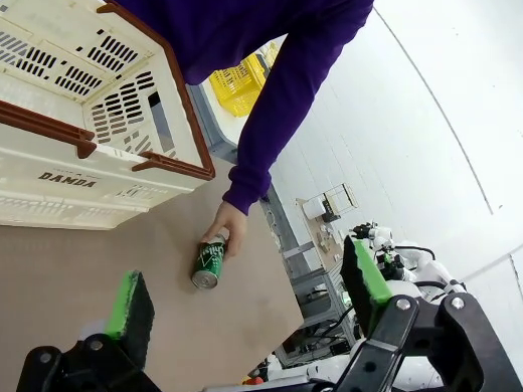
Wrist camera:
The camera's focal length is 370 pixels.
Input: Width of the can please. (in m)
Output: Around 0.050 metres.
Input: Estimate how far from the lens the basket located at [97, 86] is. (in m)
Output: Around 0.605 metres.
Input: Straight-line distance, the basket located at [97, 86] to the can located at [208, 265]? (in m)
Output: Around 0.394 metres.
